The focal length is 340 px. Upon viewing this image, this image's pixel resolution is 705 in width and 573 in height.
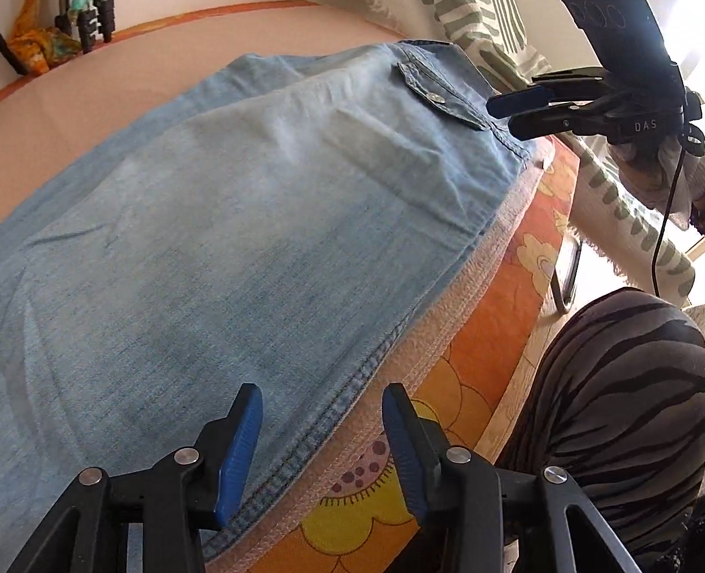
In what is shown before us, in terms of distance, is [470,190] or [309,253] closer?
[309,253]

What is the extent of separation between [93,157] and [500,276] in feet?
0.96

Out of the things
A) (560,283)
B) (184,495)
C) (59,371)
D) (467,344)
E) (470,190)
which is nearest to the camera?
(184,495)

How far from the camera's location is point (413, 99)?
26.5cm

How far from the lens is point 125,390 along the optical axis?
110mm

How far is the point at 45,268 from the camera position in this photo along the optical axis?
12.3 centimetres

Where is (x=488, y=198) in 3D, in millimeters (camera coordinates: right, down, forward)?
(99, -64, 224)

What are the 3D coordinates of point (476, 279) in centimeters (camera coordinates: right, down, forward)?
(7.9, -0.5, 20.1)

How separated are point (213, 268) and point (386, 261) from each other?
8.8 cm

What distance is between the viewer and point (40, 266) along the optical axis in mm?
122

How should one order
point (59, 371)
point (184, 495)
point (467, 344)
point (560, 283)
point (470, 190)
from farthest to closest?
point (560, 283) → point (470, 190) → point (467, 344) → point (59, 371) → point (184, 495)

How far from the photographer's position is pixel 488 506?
54 mm

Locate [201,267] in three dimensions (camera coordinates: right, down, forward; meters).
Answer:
(-0.071, -0.010, 0.147)

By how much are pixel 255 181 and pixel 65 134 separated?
0.658 feet

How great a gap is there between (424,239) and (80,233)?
0.646 ft

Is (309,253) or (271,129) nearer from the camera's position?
(309,253)

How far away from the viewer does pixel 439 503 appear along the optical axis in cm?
6.0

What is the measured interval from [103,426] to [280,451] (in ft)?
0.25

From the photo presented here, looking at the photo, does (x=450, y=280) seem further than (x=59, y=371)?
Yes

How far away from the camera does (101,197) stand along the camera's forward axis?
0.15 m

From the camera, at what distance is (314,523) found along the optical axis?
4.42 inches

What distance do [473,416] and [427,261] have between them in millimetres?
88

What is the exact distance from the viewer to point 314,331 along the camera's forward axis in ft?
0.49
